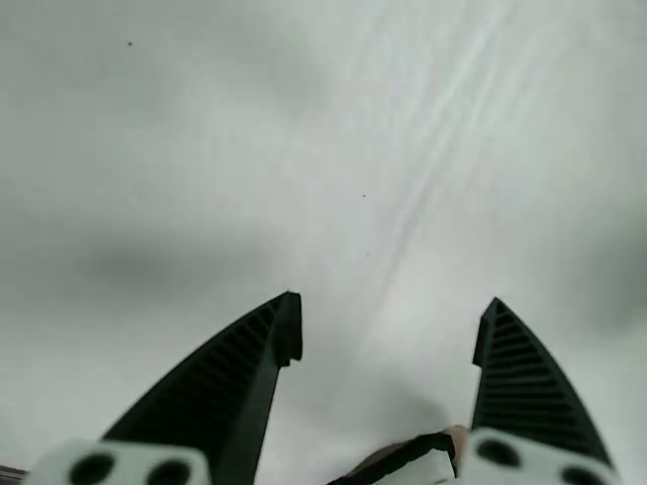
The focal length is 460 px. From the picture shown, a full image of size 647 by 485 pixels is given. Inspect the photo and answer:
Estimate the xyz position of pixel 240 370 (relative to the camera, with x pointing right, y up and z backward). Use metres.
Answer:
(-0.018, -0.028, -0.100)

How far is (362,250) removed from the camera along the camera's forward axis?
190 millimetres

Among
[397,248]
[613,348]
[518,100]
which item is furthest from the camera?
[613,348]

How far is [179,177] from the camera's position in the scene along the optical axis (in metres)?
0.172

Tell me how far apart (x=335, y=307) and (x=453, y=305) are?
5.3 centimetres

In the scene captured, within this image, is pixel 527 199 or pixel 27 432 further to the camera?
pixel 27 432

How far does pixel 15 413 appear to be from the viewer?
225mm

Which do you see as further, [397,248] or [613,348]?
[613,348]

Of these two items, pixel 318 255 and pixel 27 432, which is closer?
pixel 318 255

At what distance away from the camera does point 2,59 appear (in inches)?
5.92

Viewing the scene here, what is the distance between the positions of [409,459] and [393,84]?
20.0 cm

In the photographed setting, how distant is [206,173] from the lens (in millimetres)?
172

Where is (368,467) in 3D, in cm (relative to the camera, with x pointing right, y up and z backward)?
(2.5, -12.6, -25.7)

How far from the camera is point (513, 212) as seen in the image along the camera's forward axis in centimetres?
18.5

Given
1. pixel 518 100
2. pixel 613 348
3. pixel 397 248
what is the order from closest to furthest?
1. pixel 518 100
2. pixel 397 248
3. pixel 613 348

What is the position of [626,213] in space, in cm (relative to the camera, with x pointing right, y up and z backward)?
(12.4, 1.2, -18.7)

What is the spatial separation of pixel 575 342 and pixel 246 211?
0.167m

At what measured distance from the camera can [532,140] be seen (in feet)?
0.561

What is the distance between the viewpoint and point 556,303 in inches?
8.17

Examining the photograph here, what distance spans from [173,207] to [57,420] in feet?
0.447

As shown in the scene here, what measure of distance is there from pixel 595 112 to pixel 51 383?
0.852 feet

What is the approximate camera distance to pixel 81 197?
0.175 metres

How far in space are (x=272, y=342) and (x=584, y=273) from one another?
0.504 feet
